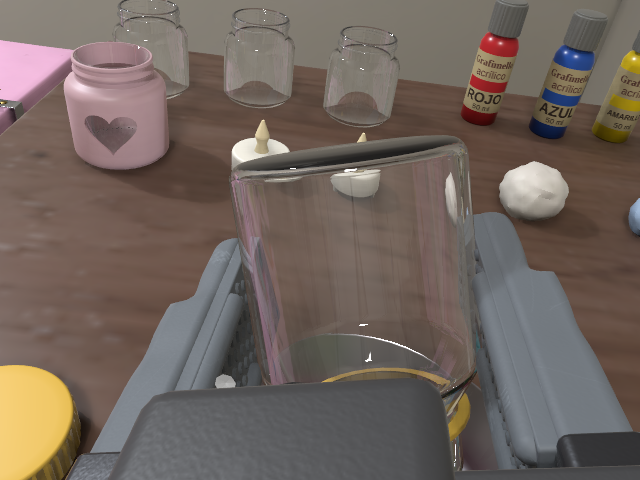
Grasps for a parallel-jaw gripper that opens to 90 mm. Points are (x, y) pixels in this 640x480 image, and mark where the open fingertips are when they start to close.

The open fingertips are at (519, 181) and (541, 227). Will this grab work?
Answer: Yes

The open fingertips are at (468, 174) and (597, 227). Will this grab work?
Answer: Yes

